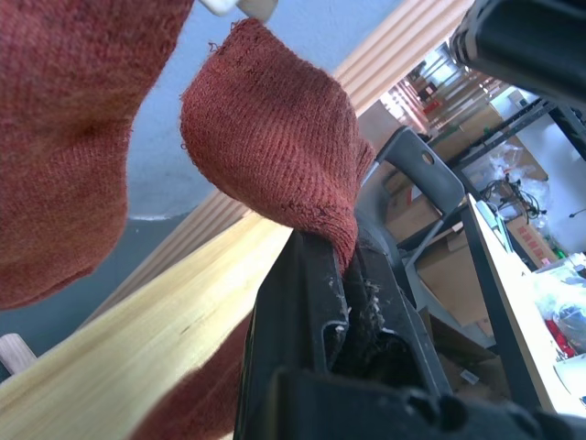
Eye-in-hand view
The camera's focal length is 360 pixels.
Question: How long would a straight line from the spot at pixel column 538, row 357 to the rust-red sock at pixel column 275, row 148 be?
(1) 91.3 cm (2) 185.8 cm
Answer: 1

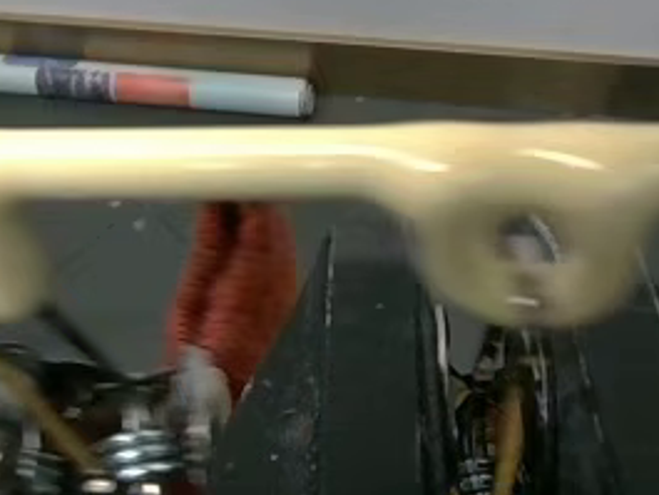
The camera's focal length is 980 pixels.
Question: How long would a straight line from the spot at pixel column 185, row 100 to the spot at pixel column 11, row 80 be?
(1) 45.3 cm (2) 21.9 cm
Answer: 2

